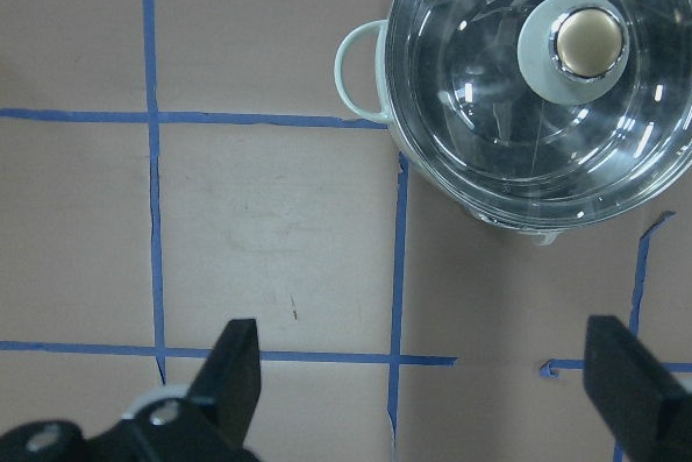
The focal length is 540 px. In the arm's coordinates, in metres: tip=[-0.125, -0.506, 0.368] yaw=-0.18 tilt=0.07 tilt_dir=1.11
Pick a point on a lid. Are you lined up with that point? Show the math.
Lid: at (559, 52)
Spot straight below the gripper: (395, 187)
Gap right in the picture ≈ 0.092 m
Gap up in the picture ≈ 0.099 m
Picture right, in the arm's axes = (cos(yaw), sin(yaw)) = (cos(-0.18), sin(-0.18)) = (0.984, -0.179)
Picture up, in the arm's axes = (-sin(yaw), cos(yaw)) = (0.179, 0.984)
Move = gap right × picture right + gap up × picture up = 0.092 × (0.984, -0.179) + 0.099 × (0.179, 0.984) = (0.108, 0.081) m
Goal = tip + move = (-0.125, -0.506) + (0.108, 0.081) = (-0.017, -0.425) m
Distance to move = √(0.108² + 0.081²) = 0.135 m
Lined up (within 0.02 m)? 0.135 ≥ 0.02, so no
